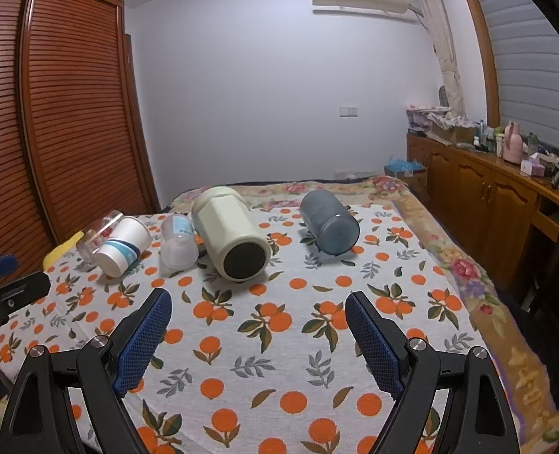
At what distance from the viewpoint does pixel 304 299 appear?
0.269m

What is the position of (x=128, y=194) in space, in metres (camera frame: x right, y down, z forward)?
(-0.816, -0.180, 1.143)

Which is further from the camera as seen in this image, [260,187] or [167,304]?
[260,187]

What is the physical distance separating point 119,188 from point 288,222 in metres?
1.059

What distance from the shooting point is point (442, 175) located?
149.6 centimetres

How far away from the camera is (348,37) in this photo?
164.4 cm

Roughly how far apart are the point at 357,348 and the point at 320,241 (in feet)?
0.527

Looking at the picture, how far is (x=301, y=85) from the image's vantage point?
1.896 metres

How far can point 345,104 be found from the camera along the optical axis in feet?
6.391

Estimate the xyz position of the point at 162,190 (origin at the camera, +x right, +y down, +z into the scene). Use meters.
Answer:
(-1.256, -0.400, 2.409)

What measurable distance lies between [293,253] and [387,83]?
7.264 ft

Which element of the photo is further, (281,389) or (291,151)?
(291,151)

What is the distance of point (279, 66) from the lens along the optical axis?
182.2cm

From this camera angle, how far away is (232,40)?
1.701 m

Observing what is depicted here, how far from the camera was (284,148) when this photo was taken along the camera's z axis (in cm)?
216.9

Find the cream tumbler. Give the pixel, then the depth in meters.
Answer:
(231,237), 0.271 meters

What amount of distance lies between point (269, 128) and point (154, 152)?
3.963 feet

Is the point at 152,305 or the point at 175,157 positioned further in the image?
the point at 175,157
